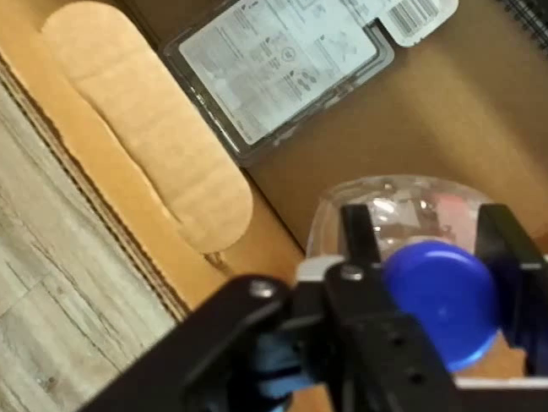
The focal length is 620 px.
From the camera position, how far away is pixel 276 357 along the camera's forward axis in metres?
0.118

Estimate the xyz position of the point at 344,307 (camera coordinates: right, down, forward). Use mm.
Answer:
(13, 19, 113)

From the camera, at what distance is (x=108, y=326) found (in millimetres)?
1348

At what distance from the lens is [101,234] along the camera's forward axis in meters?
1.343

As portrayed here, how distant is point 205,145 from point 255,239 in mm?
84

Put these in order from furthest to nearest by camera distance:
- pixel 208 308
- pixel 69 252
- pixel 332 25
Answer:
pixel 69 252 > pixel 332 25 > pixel 208 308

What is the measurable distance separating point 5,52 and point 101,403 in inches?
4.67

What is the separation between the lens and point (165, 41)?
40.2 cm

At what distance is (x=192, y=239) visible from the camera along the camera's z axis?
0.699ft

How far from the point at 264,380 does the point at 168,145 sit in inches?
4.68

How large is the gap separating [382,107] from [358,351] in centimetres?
32.6

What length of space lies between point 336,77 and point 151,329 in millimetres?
1052

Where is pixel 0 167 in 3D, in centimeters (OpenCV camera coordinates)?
(-57.9, -8.2, 135.9)

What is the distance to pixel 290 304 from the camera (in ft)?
0.398

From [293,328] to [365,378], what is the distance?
0.095ft

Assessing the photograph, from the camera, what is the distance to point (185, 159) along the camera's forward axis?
220 millimetres

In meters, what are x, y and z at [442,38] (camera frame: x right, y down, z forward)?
(0.111, -0.110, 0.397)

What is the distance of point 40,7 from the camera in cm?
24.1

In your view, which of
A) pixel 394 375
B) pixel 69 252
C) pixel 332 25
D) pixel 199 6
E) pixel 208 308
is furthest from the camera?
pixel 69 252

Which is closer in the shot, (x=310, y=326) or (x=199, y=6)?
(x=310, y=326)

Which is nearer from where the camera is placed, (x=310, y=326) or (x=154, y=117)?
(x=310, y=326)

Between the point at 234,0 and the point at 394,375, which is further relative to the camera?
the point at 234,0

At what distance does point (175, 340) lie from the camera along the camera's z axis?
0.106 meters
